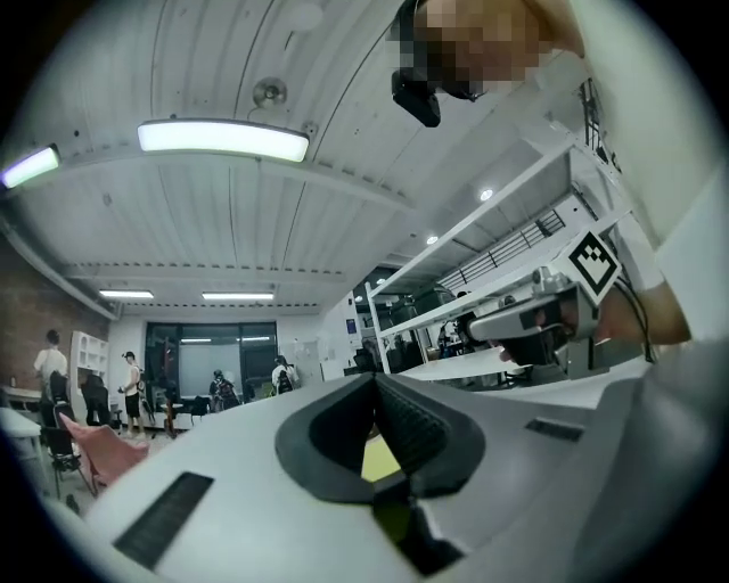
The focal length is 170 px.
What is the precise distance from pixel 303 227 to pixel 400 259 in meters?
5.950

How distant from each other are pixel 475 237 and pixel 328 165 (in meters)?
1.458

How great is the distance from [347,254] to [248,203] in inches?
67.73

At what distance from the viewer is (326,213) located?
1.978 m

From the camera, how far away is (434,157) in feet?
4.950

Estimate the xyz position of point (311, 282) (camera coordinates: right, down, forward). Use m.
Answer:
(-1.063, -0.145, 3.099)

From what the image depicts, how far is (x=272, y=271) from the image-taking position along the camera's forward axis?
9.017 feet

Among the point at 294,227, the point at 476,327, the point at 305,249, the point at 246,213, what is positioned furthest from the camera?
the point at 305,249

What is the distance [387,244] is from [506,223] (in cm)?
165.6

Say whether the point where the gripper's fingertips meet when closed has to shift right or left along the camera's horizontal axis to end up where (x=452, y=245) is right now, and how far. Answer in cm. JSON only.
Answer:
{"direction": "right", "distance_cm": 61.5}

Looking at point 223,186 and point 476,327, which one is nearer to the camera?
point 476,327

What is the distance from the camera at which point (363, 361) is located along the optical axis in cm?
445.9

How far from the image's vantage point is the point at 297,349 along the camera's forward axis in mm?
3887

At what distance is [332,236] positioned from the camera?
7.870 feet

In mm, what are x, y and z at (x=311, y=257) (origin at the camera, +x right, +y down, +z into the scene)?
(-957, -551, 2768)

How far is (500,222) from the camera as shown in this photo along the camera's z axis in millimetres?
1036

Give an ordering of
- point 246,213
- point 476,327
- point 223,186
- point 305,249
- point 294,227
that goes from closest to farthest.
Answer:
1. point 476,327
2. point 223,186
3. point 246,213
4. point 294,227
5. point 305,249

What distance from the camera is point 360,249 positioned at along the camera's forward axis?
2.890m

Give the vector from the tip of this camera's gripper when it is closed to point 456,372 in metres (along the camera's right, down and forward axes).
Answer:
(0.554, 0.477, 0.868)

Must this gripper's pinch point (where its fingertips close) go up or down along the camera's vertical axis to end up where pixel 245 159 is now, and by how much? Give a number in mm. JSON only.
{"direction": "up", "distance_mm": 1055}

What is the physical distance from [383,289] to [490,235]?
3.508 feet

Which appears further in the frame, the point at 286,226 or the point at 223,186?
the point at 286,226

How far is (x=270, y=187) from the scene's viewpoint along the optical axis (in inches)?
56.78

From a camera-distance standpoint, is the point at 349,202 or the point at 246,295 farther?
the point at 246,295

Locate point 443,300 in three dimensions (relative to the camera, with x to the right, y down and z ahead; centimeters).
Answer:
(60.8, 7.6, 133.2)

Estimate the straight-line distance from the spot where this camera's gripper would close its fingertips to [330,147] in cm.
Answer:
178.3

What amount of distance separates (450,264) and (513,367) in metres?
1.065
